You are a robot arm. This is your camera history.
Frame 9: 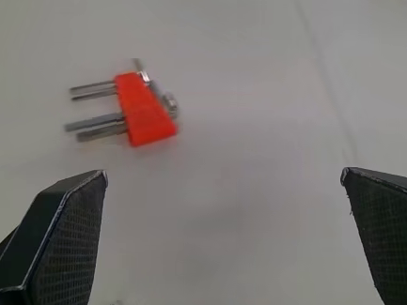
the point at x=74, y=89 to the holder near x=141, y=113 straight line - 1.7 inches.
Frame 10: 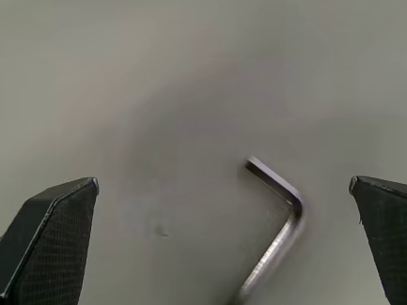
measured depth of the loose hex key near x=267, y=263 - 4.6 inches.
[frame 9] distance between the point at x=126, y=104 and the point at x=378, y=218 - 6.7 inches.
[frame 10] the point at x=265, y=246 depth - 4.7 inches.
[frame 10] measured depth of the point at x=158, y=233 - 4.5 inches.
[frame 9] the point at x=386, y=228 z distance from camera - 3.3 inches.
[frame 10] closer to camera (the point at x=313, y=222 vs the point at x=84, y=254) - The point at x=84, y=254.
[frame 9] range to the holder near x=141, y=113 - 9.0 inches.
